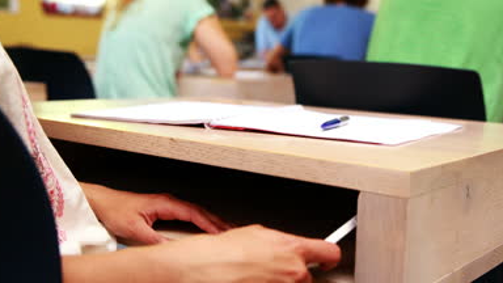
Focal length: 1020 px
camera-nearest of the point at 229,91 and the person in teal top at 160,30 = the point at 229,91
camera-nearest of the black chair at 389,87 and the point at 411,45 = the black chair at 389,87
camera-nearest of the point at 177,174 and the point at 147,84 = the point at 177,174
